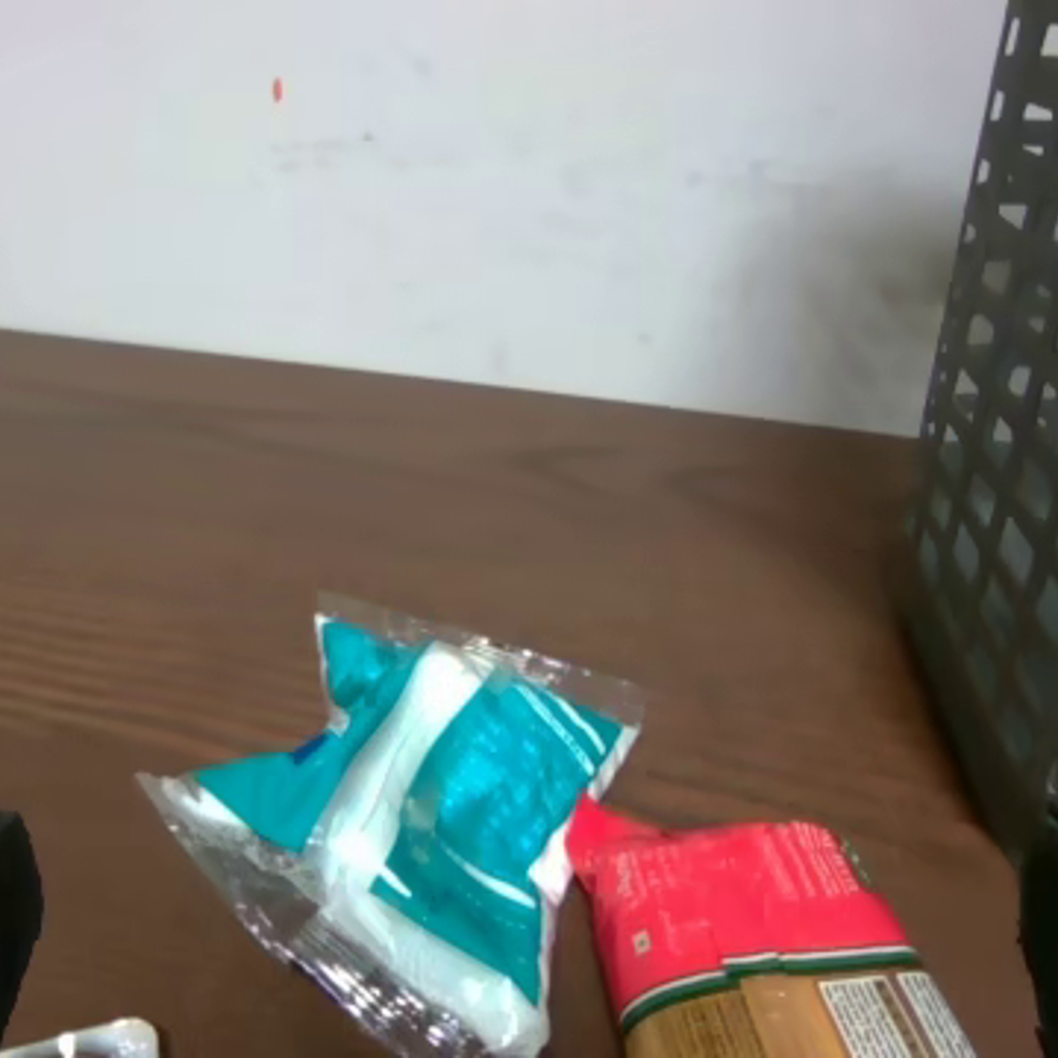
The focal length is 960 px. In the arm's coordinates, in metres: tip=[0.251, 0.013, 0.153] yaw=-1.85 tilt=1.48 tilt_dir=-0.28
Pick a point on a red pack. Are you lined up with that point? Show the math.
Red pack: at (762, 927)
Spot straight below the gripper: below the image
Gap right in the image ≈ 0.081 m
Gap up in the image ≈ 0.093 m
Image right, in the arm's axes = (cos(yaw), sin(yaw)) = (cos(-1.85), sin(-1.85)) = (-0.276, -0.961)
Image up, in the arm's axes = (-sin(yaw), cos(yaw)) = (0.961, -0.276)
Move = gap right × image right + gap up × image up = 0.081 × (-0.276, -0.961) + 0.093 × (0.961, -0.276) = (0.067, -0.104) m
New position = tip + move = (0.251, 0.013) + (0.067, -0.104) = (0.318, -0.091) m
Length of the move = √(0.067² + (-0.104)²) = 0.124 m
Lined up (within 0.02 m)? 0.124 ≥ 0.02, so no
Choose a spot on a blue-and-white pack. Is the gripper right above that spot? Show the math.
Blue-and-white pack: at (421, 809)
Spot straight below the gripper: below the image
Gap right in the image ≈ -0.008 m
Gap up in the image ≈ 0.113 m
Image right, in the arm's axes = (cos(yaw), sin(yaw)) = (cos(-1.85), sin(-1.85)) = (-0.276, -0.961)
Image up, in the arm's axes = (-sin(yaw), cos(yaw)) = (0.961, -0.276)
Move = gap right × image right + gap up × image up = -0.008 × (-0.276, -0.961) + 0.113 × (0.961, -0.276) = (0.111, -0.024) m
New position = tip + move = (0.251, 0.013) + (0.111, -0.024) = (0.362, -0.011) m
Length of the move = √(0.111² + (-0.024)²) = 0.114 m
Lined up (within 0.02 m)? 0.114 ≥ 0.02, so no
